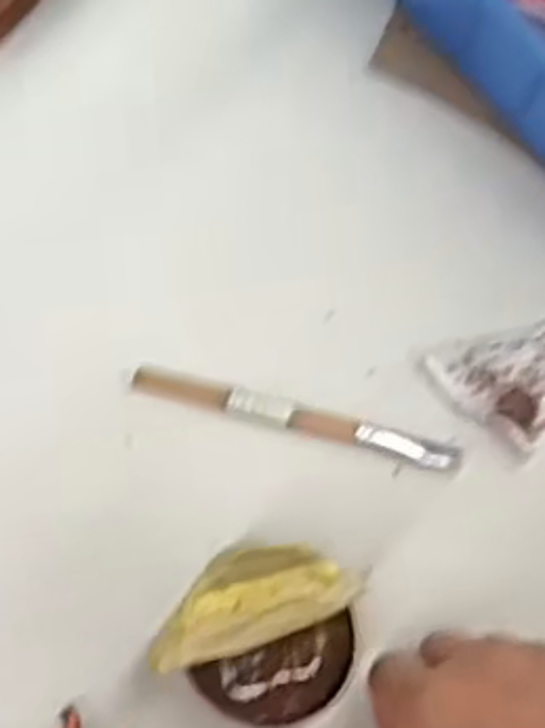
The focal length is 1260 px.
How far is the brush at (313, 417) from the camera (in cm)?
48.3
